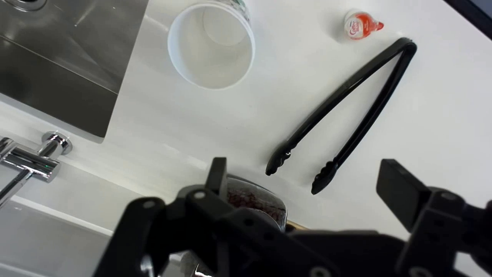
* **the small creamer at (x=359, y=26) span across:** 3.7 centimetres
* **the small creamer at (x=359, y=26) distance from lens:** 34.9 centimetres
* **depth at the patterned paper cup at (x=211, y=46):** 37.1 centimetres
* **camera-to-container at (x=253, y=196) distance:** 50.2 centimetres
